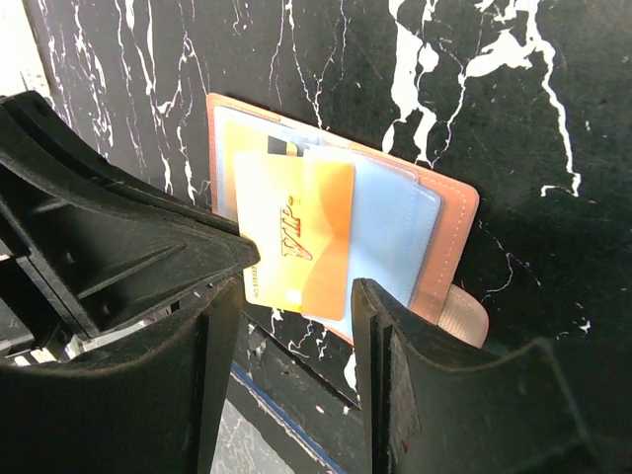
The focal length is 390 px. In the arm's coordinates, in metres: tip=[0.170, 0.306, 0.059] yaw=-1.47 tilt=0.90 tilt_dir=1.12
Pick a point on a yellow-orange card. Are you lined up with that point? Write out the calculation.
Yellow-orange card: at (292, 197)
Going straight down, the gripper lands at: (357, 253)
Gap right in the picture: about -0.029 m
Gap up in the picture: about 0.021 m
Picture right, in the arm's axes = (cos(yaw), sin(yaw)) = (cos(-1.47), sin(-1.47)) = (0.101, -0.995)
Picture up, in the arm's axes = (-sin(yaw), cos(yaw)) = (0.995, 0.101)
Move = gap right * picture right + gap up * picture up = -0.029 * (0.101, -0.995) + 0.021 * (0.995, 0.101) = (0.018, 0.031) m
Goal = tip + move = (0.170, 0.306) + (0.018, 0.031) = (0.188, 0.337) m
Length of the move = sqrt(0.018^2 + 0.031^2) = 0.036 m
Lined up (within 0.02 m)? 0.036 >= 0.02, so no
